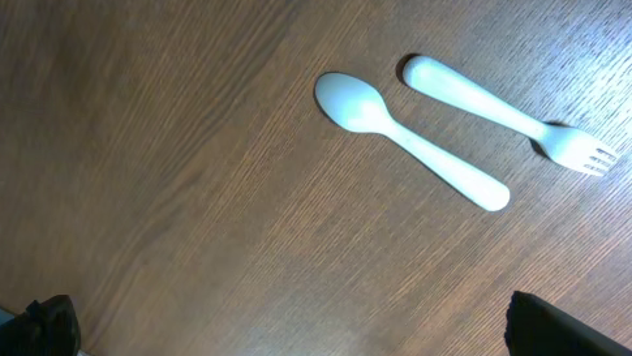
[INFO] the surface at (589, 157) camera range: 295 millimetres
[INFO] measured depth of the surface at (517, 283): 344 millimetres
[INFO] range to the surface at (181, 296): 360 millimetres
[INFO] range to the surface at (396, 145): 304 millimetres
[INFO] the surface at (592, 192) distance from the surface at (181, 296): 328 millimetres
[INFO] the surface at (592, 192) distance to camera: 314 millimetres
[INFO] the surface at (566, 93) distance from viewpoint: 289 millimetres
